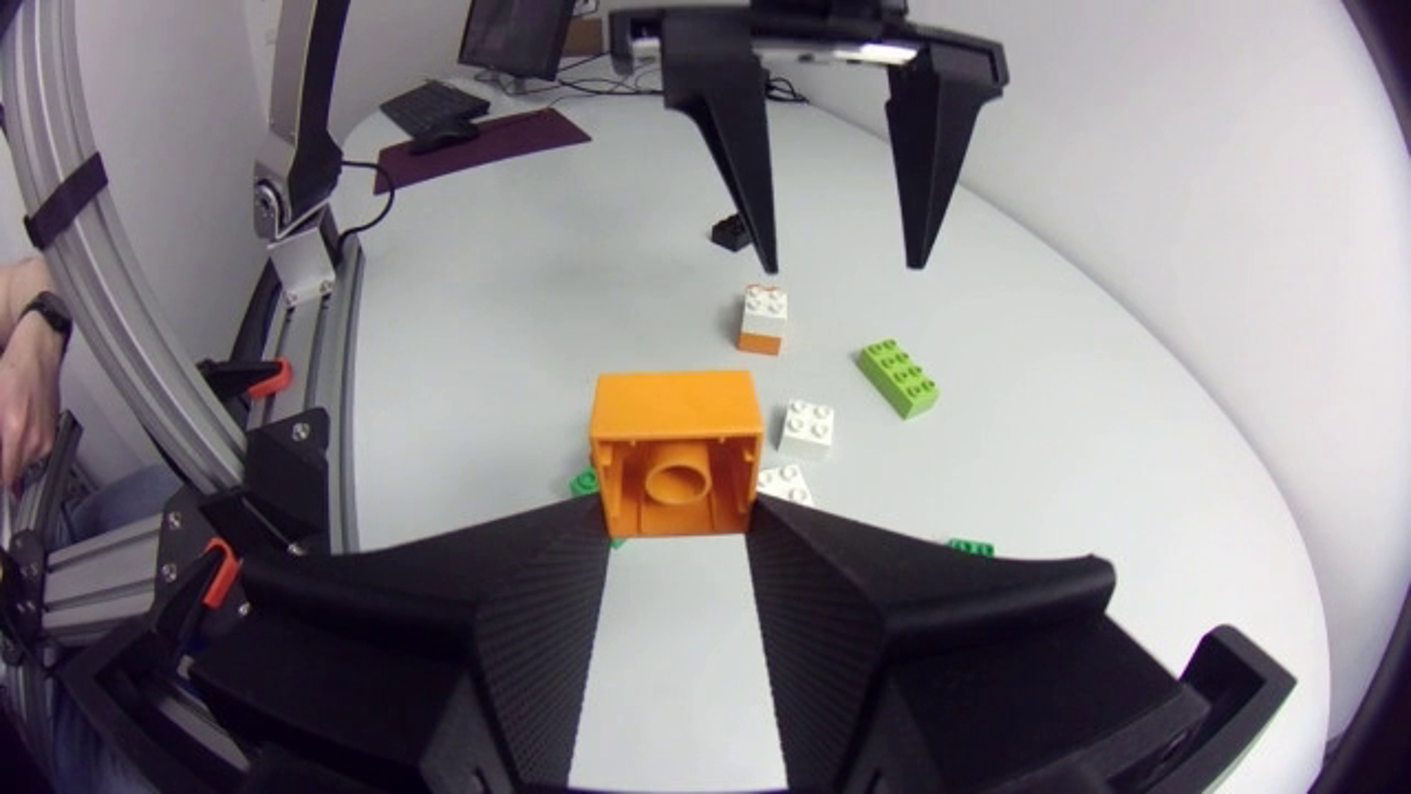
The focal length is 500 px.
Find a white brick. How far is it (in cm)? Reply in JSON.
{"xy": [805, 440], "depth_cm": 30.4}
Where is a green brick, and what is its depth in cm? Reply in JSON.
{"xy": [894, 373], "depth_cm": 35.0}
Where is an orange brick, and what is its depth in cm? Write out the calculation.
Location: (673, 426)
Opposite edges: (592, 456), (759, 452)
Apparent span = sqrt((759 - 592)^2 + (456 - 452)^2) = 167 px
True span ≈ 3.2 cm
Depth = focal length * true span / apparent span = 500 * 3.2 / 167 = 9.6 cm
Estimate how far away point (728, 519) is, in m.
0.105
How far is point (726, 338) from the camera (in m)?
0.397
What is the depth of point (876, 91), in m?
0.812
